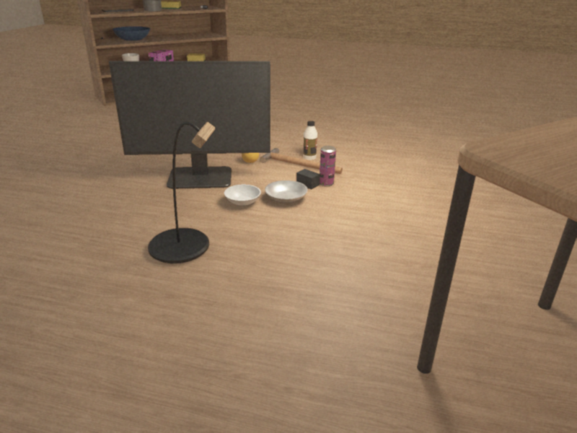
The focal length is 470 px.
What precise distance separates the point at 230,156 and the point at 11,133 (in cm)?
100.6

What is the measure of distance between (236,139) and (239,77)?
210mm

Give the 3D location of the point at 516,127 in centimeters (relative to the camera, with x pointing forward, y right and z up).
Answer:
(223.6, 108.3, 42.4)

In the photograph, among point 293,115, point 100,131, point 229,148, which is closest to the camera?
point 229,148

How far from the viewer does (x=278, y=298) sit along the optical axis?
1.100m

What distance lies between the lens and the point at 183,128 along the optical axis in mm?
1579

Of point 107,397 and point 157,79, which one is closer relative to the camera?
point 107,397

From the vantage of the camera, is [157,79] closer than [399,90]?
Yes

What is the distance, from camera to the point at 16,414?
2.673 ft

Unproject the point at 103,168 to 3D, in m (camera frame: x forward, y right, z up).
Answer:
(1.740, -0.685, 0.178)

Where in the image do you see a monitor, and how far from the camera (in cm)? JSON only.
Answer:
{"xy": [197, 102], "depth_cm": 154.0}

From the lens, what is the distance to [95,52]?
231.0cm

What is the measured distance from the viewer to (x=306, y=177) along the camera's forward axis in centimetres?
160.4

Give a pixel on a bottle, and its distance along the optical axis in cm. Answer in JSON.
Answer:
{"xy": [310, 141], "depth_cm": 180.8}

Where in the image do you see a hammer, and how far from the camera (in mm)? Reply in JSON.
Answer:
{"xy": [293, 160], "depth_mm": 1788}

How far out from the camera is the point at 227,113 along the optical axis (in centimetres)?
156.7

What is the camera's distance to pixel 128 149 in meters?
1.599

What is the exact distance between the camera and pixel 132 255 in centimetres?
124.4

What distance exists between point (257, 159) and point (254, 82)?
350 mm

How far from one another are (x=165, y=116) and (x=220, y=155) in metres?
0.353

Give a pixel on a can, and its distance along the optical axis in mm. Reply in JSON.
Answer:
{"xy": [327, 165], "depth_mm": 1590}
